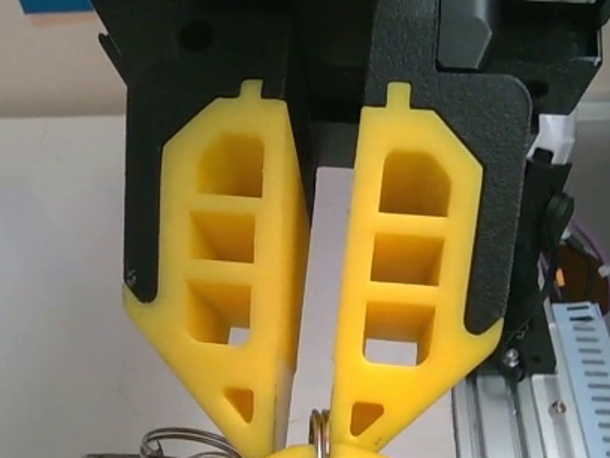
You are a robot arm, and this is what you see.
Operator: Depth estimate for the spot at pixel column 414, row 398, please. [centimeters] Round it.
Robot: 9cm
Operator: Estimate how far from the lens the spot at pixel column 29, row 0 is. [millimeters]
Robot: 726mm
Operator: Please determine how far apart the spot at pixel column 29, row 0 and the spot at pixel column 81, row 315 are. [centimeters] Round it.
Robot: 42cm
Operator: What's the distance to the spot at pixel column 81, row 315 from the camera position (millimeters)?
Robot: 537mm
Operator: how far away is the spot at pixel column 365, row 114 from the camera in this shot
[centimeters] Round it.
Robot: 9cm
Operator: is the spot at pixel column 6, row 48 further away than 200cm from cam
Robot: no
